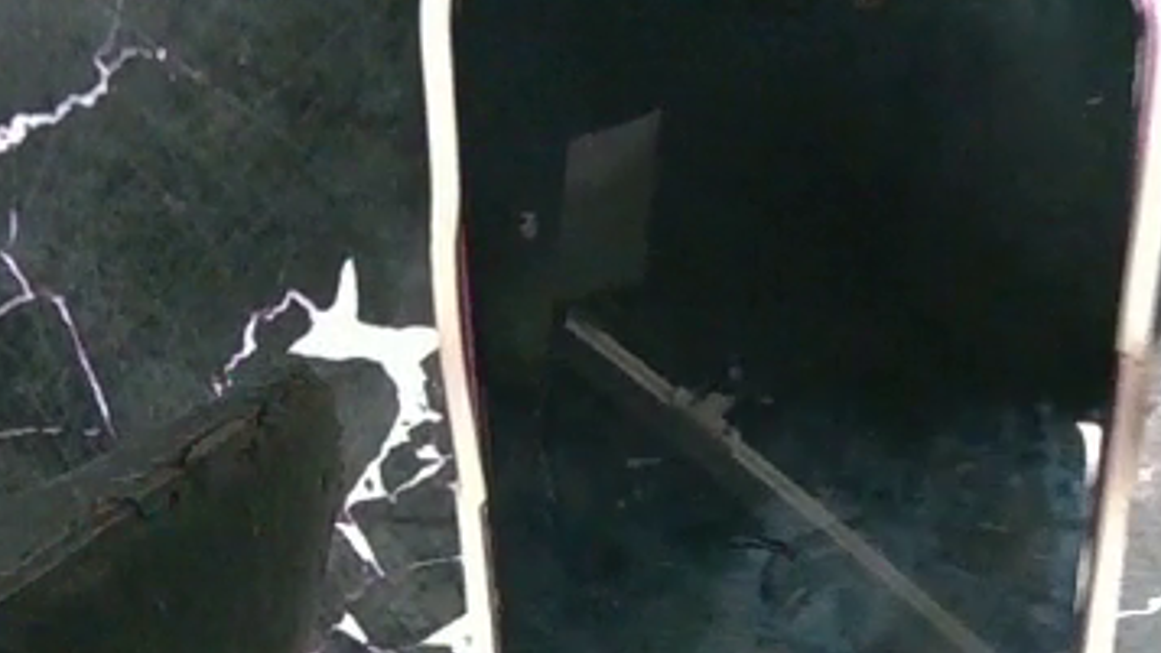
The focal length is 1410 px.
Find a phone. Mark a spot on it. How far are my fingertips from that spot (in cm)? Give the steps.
Where the fingertips would meet: at (752, 405), depth ≈ 14.9 cm
Phone: at (804, 86), depth ≈ 14.3 cm
Forward = object depth - fingertip depth = 14.3 - 14.9 = -0.6 cm
Right of the fingertips ≈ 0.5 cm
Down from the fingertips ≈ -3.3 cm
Straight-line distance = sqrt(forward^2 + right^2 + down^2) = sqrt((-0.6)^2 + 0.5^2 + (-3.3)^2) = 3.4 cm
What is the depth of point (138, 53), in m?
0.15
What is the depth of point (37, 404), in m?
0.17
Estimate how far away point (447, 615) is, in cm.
18.2
